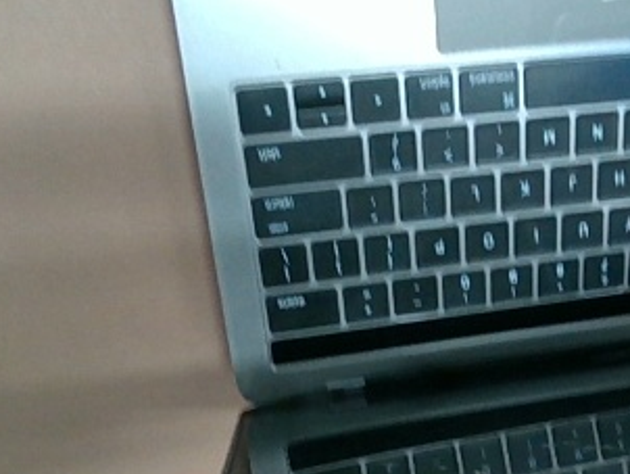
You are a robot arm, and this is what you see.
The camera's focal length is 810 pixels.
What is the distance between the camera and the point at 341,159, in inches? 11.3 inches
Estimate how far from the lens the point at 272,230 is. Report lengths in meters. 0.293 meters
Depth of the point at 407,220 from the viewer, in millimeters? 295 millimeters
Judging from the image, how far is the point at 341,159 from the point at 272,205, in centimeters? 2.9 centimeters
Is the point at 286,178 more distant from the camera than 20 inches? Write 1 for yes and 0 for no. 0
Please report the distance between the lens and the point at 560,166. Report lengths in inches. 11.6 inches
